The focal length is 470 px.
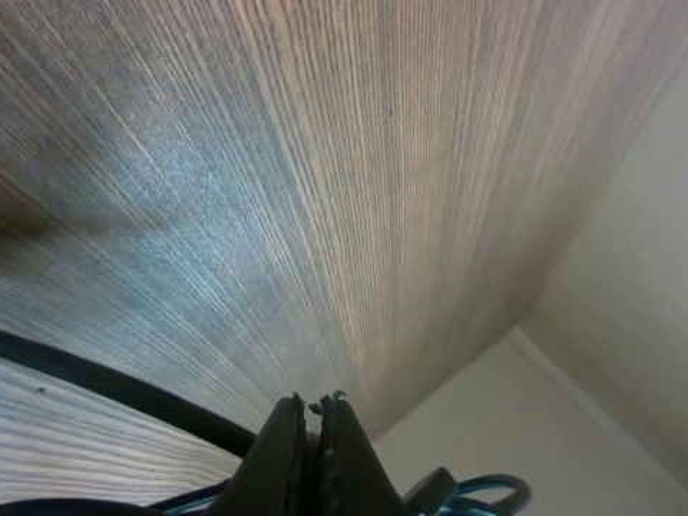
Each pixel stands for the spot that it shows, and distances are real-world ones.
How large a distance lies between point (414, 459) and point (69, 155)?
90.2 centimetres

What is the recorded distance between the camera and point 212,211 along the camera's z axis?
0.621ft

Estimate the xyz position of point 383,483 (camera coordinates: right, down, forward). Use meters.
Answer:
(0.005, 0.030, 0.062)

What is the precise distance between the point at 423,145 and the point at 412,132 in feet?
0.061

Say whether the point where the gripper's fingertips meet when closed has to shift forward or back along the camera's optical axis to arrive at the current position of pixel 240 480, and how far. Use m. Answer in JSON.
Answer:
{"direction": "back", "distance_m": 0.034}

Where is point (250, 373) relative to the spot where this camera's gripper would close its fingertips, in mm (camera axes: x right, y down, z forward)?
(-60, 48, 231)

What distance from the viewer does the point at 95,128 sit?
13.4 cm

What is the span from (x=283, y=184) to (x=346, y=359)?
26.6 centimetres

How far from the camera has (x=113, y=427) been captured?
10.32 inches

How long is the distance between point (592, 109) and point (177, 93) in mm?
349

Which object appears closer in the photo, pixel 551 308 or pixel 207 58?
pixel 207 58

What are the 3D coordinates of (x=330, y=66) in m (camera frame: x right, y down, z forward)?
(-0.005, -0.072, 0.176)

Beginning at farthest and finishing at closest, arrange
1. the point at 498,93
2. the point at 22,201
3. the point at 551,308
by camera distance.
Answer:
1. the point at 551,308
2. the point at 498,93
3. the point at 22,201

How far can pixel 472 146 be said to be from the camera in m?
0.295

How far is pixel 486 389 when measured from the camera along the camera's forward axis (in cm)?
96.7

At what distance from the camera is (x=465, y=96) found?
24.9 centimetres

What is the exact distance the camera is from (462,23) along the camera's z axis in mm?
207

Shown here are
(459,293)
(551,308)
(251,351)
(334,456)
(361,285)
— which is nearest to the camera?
(334,456)

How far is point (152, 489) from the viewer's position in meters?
0.368

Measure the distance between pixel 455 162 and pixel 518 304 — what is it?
0.581 meters

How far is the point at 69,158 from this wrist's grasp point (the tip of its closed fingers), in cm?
10.7

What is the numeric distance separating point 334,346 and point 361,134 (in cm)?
22.3

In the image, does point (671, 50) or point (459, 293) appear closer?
point (671, 50)

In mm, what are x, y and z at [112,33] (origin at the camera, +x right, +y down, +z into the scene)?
(-61, -60, 119)

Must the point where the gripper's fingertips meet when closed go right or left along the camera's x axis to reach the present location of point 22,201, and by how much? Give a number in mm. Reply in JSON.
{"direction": "left", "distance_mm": 91}

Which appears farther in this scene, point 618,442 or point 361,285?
point 618,442

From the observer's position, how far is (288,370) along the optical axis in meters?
0.369
